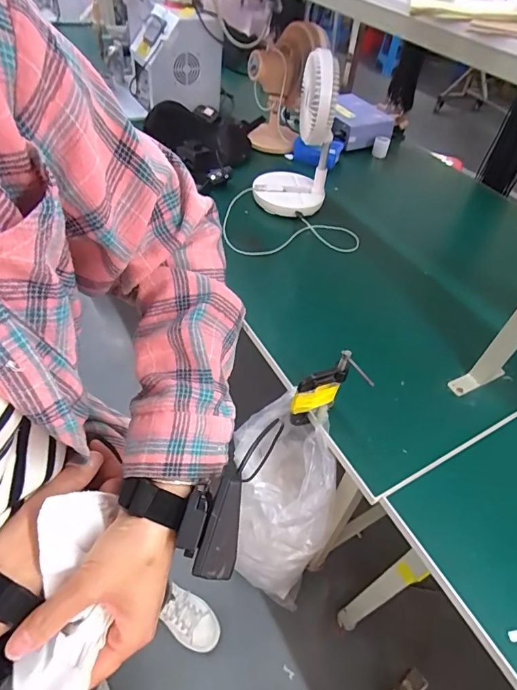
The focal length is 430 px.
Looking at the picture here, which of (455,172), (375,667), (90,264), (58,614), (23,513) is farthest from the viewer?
(455,172)

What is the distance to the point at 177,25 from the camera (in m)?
1.28

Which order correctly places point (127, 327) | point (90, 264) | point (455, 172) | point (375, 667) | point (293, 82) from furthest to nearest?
point (127, 327) > point (455, 172) > point (293, 82) > point (375, 667) > point (90, 264)

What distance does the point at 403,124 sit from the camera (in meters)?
1.51

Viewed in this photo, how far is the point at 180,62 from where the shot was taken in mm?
1360

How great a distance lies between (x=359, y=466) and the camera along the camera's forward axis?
654mm

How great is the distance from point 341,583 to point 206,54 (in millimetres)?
1691

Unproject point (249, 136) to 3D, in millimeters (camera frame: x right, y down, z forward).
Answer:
(-27, -685, 1393)

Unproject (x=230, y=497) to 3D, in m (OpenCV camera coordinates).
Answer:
(-0.019, 0.104, 0.291)

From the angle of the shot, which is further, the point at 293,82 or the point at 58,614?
the point at 293,82

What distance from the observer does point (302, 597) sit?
121.0 cm

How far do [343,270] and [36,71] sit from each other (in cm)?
83.1

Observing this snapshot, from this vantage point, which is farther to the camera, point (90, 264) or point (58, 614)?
point (90, 264)

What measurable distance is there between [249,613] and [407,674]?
1.332ft

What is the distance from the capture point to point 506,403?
30.35 inches

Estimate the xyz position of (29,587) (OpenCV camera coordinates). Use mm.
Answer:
(-149, 158, 281)

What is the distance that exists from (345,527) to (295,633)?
1.020 ft

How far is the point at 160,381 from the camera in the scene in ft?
1.05

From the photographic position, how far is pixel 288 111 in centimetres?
152.2

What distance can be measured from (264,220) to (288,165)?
1.031 feet

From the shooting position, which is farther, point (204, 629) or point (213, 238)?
point (204, 629)

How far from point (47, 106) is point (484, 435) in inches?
29.94

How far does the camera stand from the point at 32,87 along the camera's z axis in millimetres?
216
